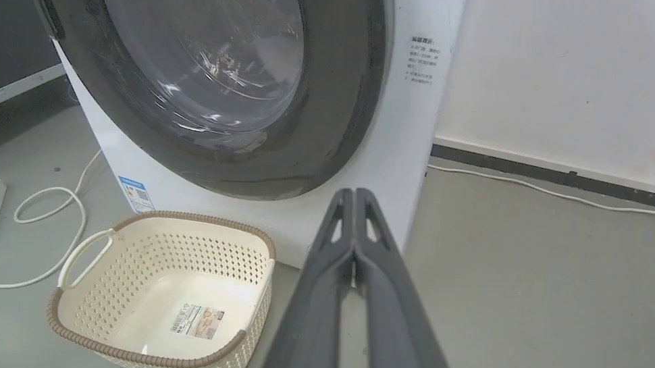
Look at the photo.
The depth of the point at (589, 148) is 800 millimeters.
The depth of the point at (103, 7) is 447 millimeters.
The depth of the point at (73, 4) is 435 millimeters.
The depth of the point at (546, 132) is 818 millimeters.
